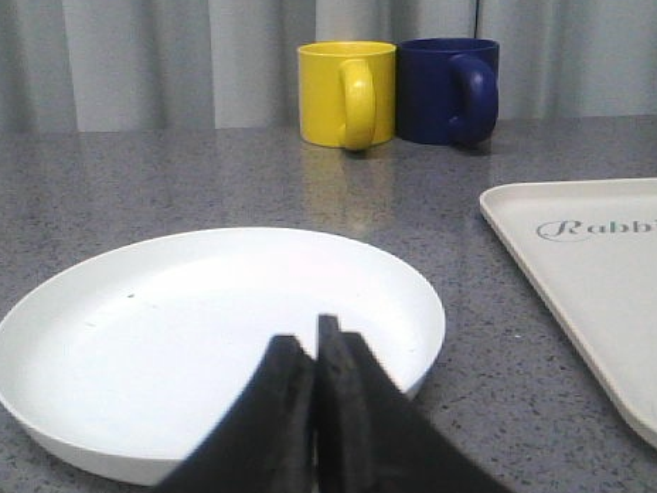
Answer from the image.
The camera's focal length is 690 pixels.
Q: Is pixel x=13, y=75 more in the foreground than pixel x=57, y=308?
A: No.
Q: If you stretched a string from pixel x=509, y=123 straight to pixel x=261, y=486, how long would it be, in centimetres?
A: Around 64.6 centimeters.
Q: i need the depth for pixel x=509, y=123
Report lengths in centimetres.
A: It's roughly 67.4 centimeters from the lens.
Q: How much distance separates the camera from pixel x=596, y=305, in centimetres?
A: That's 32.8 centimeters.
